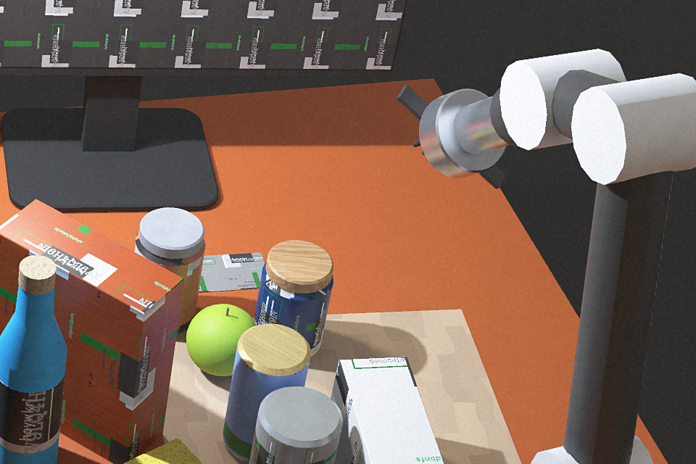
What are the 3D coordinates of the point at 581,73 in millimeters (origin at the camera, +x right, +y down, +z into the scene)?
(193, -131, 1611)

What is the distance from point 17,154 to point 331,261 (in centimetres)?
40.6

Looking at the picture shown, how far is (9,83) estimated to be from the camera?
3.361m

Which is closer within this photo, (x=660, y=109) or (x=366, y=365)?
(x=660, y=109)

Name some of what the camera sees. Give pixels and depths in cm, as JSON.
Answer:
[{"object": "card", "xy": [231, 272], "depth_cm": 198.1}, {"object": "jar", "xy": [296, 289], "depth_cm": 183.1}]

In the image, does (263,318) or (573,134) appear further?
(263,318)

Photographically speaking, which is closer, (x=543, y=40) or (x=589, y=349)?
(x=589, y=349)

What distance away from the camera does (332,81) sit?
351.8cm

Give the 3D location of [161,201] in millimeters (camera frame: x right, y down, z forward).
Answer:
(-195, -32, 2035)

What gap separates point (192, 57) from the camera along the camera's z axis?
201.4 centimetres

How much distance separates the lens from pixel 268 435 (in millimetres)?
1670

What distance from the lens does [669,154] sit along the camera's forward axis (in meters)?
1.491

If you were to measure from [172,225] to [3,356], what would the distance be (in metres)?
0.264

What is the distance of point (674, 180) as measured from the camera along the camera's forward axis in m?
3.454

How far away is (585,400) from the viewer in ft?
5.276

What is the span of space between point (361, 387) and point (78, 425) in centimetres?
25.8

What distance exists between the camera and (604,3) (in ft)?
12.697

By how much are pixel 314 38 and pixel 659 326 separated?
50.54 inches
